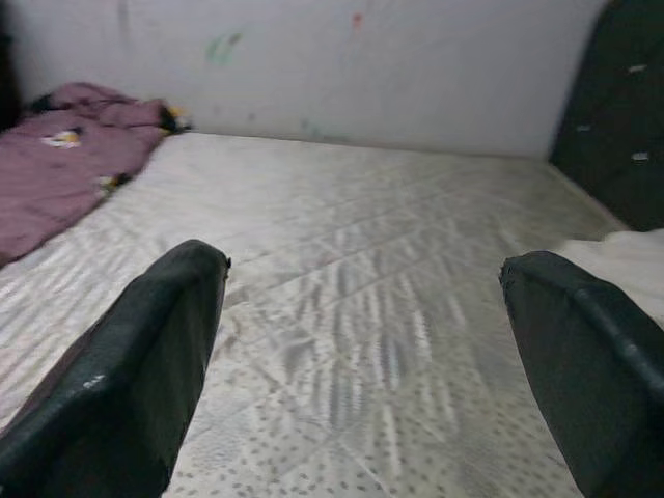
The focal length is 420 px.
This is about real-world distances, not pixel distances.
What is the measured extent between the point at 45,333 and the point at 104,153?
2.232 ft

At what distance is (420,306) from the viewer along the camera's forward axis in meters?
0.73

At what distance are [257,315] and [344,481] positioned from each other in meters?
0.30

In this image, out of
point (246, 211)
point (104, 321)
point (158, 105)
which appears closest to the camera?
point (104, 321)

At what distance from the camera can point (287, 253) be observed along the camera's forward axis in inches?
33.21

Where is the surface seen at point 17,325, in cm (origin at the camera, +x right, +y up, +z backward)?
(-47.0, -12.2, -62.7)

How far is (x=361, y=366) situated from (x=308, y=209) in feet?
1.64

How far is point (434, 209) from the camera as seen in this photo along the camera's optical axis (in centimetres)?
107.3

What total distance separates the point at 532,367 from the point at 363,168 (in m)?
1.22

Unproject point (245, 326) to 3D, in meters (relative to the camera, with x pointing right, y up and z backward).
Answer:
(-0.136, -0.129, -0.657)

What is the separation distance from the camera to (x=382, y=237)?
930 mm

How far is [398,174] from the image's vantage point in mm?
1264

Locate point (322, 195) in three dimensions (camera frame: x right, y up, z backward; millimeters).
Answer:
(-27, 123, -1090)

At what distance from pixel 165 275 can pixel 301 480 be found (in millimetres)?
457

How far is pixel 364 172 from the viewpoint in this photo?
4.132ft

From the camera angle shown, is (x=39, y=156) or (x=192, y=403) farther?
(x=39, y=156)

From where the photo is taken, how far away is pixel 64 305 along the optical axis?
671 millimetres

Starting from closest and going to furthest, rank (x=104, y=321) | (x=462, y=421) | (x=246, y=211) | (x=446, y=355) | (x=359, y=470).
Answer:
(x=104, y=321)
(x=359, y=470)
(x=462, y=421)
(x=446, y=355)
(x=246, y=211)

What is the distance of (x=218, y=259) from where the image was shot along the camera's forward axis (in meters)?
0.09

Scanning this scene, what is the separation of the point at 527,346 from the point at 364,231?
851mm

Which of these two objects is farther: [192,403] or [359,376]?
[359,376]

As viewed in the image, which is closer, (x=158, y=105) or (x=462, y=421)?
(x=462, y=421)

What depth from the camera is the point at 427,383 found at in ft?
1.92
